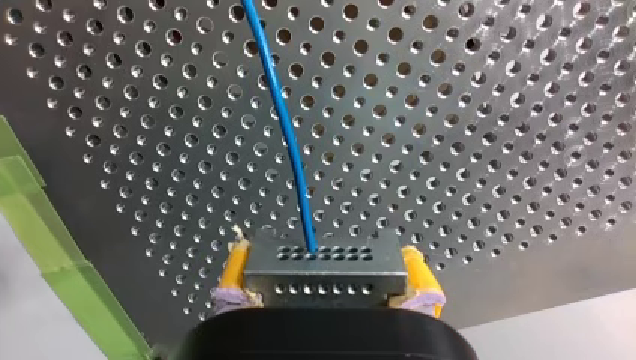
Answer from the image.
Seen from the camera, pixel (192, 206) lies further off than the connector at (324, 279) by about twenty centimetres.
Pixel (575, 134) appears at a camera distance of twenty-eight centimetres.
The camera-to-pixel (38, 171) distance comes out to thirty centimetres.
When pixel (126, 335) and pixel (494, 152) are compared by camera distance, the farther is pixel (126, 335).
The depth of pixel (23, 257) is thirty-four centimetres.
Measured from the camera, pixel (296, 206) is thirty-one centimetres away.
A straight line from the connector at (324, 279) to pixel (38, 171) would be twenty-seven centimetres long.
